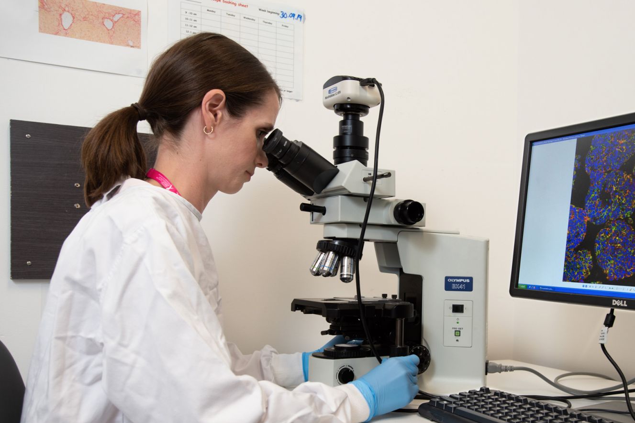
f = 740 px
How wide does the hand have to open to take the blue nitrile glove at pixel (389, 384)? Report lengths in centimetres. I'd put it at 10.6 centimetres.
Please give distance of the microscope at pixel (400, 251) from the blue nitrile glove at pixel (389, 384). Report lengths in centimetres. It's about 29.4 centimetres.
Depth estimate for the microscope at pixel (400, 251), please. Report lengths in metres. The camera is 1.371 metres from the microscope at pixel (400, 251).
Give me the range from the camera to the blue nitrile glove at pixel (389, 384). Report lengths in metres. The camera is 1.169 metres from the blue nitrile glove at pixel (389, 384).
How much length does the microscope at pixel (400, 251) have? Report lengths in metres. It's about 0.601 metres long.
